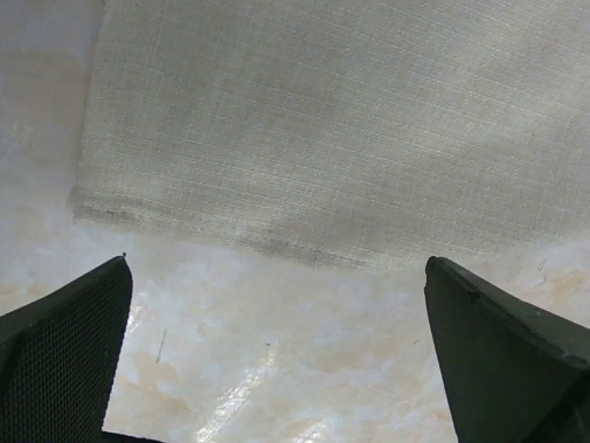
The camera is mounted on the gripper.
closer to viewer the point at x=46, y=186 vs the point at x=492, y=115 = the point at x=46, y=186
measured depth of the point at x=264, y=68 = 16 cm
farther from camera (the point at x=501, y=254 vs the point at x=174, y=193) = the point at x=501, y=254
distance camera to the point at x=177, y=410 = 24 cm
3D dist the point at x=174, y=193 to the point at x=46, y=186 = 4 cm
